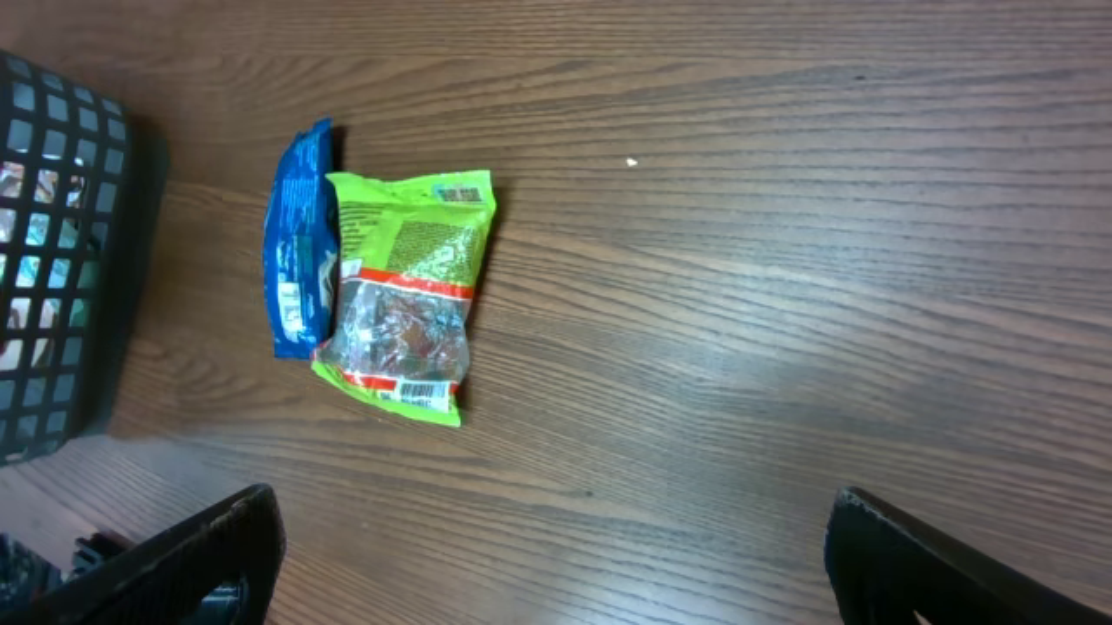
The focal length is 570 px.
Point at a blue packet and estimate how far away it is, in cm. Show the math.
Location: (299, 231)
Edges: (300, 134), (300, 358)
Size in the image = 358 - 134 = 224 px
Actual size ≈ 17.7 cm
Distance = focal length · actual size / size in the image = 570 · 17.7 / 224 = 45.0 cm
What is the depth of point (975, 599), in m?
0.062
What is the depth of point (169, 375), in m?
0.542
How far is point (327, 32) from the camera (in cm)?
48.0
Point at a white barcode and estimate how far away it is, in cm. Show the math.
Location: (423, 393)
Edges: (398, 394), (447, 396)
Size in the image = √((447 - 398)² + (396 - 394)²) = 49 px
Actual size ≈ 3.6 cm
Distance = focal length · actual size / size in the image = 570 · 3.6 / 49 = 41.9 cm
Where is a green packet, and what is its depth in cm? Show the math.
Location: (414, 223)
Edges: (394, 413), (412, 179)
Size in the image = √((412 - 394)² + (413 - 179)²) = 235 px
Actual size ≈ 16.9 cm
Distance = focal length · actual size / size in the image = 570 · 16.9 / 235 = 41.0 cm
